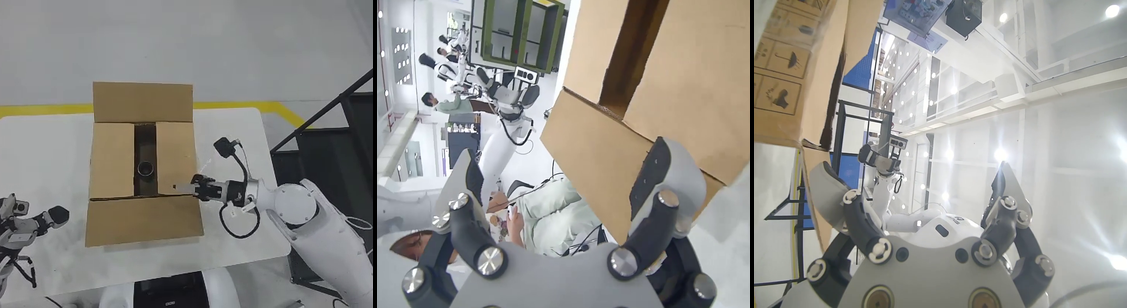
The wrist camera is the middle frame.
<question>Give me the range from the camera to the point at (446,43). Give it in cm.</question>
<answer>360.2 cm</answer>
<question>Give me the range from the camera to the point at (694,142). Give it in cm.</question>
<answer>15.5 cm</answer>
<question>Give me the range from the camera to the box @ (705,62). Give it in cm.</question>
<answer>13.7 cm</answer>
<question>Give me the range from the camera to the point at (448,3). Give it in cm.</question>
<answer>456.4 cm</answer>
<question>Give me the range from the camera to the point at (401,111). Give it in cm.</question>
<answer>557.9 cm</answer>
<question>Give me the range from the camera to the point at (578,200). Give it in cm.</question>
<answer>91.2 cm</answer>
